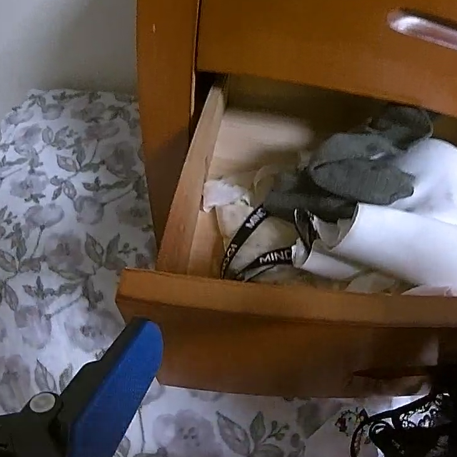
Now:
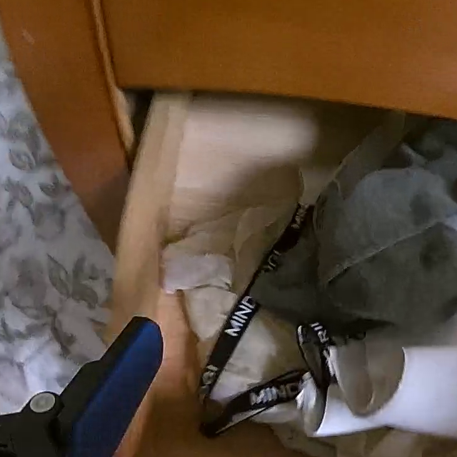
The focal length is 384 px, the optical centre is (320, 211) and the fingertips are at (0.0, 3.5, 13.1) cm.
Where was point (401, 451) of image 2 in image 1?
[363, 289]
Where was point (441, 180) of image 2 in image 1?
[388, 140]
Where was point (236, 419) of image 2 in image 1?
[248, 275]
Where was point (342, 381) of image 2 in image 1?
[321, 234]
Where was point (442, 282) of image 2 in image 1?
[383, 176]
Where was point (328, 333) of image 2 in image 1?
[314, 214]
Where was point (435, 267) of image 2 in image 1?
[379, 170]
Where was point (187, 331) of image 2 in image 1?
[216, 236]
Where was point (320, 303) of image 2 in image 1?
[309, 200]
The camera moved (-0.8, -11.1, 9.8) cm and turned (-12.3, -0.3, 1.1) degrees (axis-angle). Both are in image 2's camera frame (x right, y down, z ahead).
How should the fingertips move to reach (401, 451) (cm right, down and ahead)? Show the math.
In image 1: (363, 289)
Lens distortion: too large to triangulate
Estimated depth ≈ 14.8 cm
Right of the camera ≈ 3.7 cm
Down from the camera ≈ 10.9 cm
From the fingertips = (right, down, depth) - fingertips = (3.7, 10.9, 14.8) - (0.0, 3.5, 13.1) = (3.7, 7.4, 1.7) cm
If I closed now, would that point be between the fingertips? no
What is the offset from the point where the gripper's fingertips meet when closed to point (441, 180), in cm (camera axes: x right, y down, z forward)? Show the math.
In image 1: (388, 140)
Lens distortion: small
With the camera's turn undone = (388, 140) rotated by (12.3, 0.3, -1.1) degrees = (392, 48)
Parallax in y = 48 - 180 = -132 px
Pixels from centre = 48 - 211 = -163 px
Depth = (focal length × move down - pixels from centre × move ahead) / parallax = (384 × (-11.1) - (-163) × 9.8) / (-132) = (-4262.4 - (-1597.4)) / (-132) = -2665 / (-132) = 20.2 cm
Right of the camera ≈ 6.6 cm
Down from the camera ≈ -1.7 cm
From the fingertips = (right, down, depth) - fingertips = (6.6, -1.7, 20.2) - (0.0, 3.5, 13.1) = (6.6, -5.2, 7.1) cm
If I closed now, would that point be between the fingertips? no
